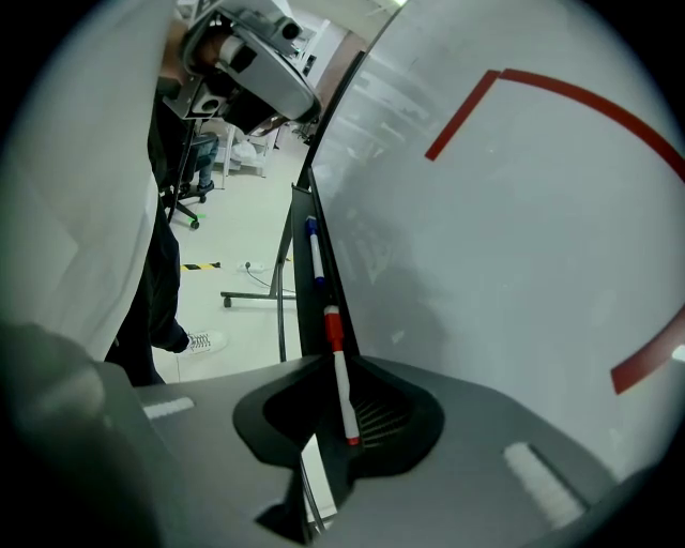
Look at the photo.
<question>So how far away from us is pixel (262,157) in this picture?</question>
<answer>1.528 metres.</answer>
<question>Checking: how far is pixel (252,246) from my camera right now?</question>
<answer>1.050 metres.</answer>
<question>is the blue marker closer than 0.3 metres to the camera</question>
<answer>Yes.</answer>
